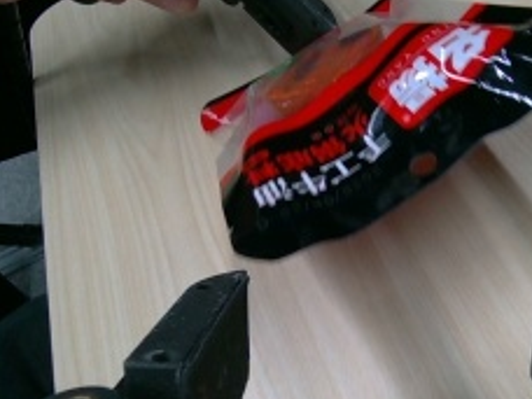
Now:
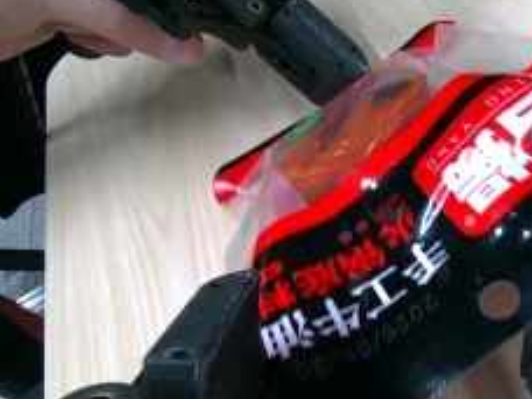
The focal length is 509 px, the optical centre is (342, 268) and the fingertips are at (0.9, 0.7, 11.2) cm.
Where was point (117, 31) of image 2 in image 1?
out of view
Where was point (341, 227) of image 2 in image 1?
[313, 130]
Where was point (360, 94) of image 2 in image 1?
[327, 43]
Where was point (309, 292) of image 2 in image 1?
[288, 168]
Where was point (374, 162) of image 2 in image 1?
[339, 84]
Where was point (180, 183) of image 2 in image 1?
[169, 119]
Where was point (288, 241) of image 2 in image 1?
[271, 139]
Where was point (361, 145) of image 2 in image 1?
[328, 75]
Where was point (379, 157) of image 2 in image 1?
[343, 81]
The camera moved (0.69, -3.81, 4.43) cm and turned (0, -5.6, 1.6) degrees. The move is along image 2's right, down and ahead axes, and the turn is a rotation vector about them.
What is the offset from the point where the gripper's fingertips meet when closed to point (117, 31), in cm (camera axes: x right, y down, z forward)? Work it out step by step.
In image 1: out of view, so can't triangulate
Depth by eye ≈ 19.2 cm
Right of the camera = (x - centre x) × depth / focal length = (117 - 342) × 19.2 / 509 = -8.5 cm
Down from the camera = (y - centre y) × depth / focal length = (31 - 268) × 19.2 / 509 = -8.9 cm
Offset = (right, down, depth) - fingertips = (-8.5, -8.9, 19.2) - (0.9, 0.7, 11.2) = (-9.4, -9.6, 8.0) cm
Would closing now pinch that exact spot? no
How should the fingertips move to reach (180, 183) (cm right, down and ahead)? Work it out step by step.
In image 1: (169, 119)
Lens distortion: small
With the camera's turn undone = (169, 119) rotated by (0, 5.6, -1.6) degrees = (219, 127)
Shift in y = 127 - 183 = -56 px
Pixels from centre = 127 - 268 = -141 px
Depth = (focal length × move down - pixels from centre × move ahead) / shift = (509 × (-3.81) - (-141) × 4.43) / (-56) = (-1939.29 - (-624.63)) / (-56) = -1314.66 / (-56) = 23.5 cm
Right of the camera = (x - centre x) × depth / focal length = (180 - 342) × 23.5 / 509 = -7.5 cm
Down from the camera = (y - centre y) × depth / focal length = (183 - 268) × 23.5 / 509 = -3.9 cm
Offset = (right, down, depth) - fingertips = (-7.5, -3.9, 23.5) - (0.9, 0.7, 11.2) = (-8.4, -4.6, 12.3) cm
Would closing now pinch that exact spot? no
